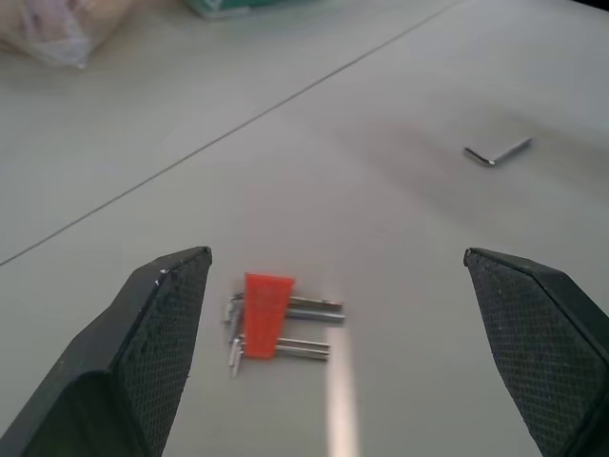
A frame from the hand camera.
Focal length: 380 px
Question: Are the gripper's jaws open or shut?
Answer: Open, holding nothing

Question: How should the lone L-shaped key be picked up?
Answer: Pinch it across its longer arm, keeping the fingertips close to the table.

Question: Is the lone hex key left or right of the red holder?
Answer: Right

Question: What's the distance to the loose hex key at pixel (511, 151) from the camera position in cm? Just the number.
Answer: 33.0

